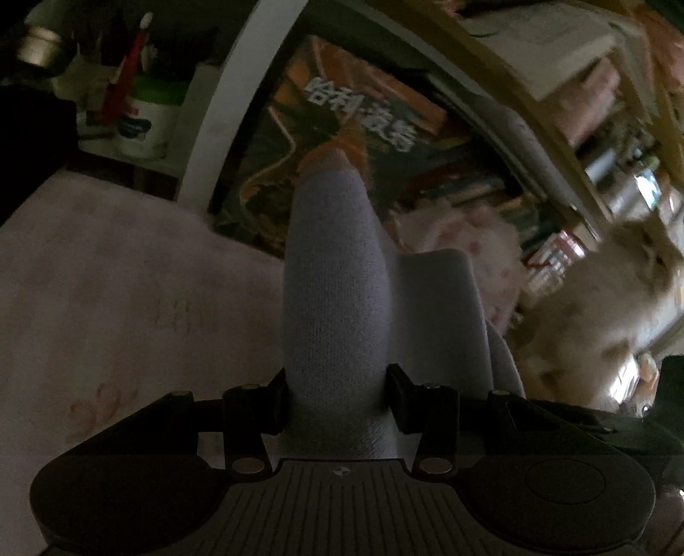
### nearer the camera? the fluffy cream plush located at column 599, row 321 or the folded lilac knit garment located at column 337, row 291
the folded lilac knit garment

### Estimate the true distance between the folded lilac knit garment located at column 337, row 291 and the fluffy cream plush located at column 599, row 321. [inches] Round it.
approx. 19 in

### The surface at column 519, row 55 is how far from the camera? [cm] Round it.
approx. 25 cm

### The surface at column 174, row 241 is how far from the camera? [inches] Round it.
approx. 11 in

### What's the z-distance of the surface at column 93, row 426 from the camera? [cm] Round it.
approx. 14 cm

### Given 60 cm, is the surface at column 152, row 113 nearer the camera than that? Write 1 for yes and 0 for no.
1

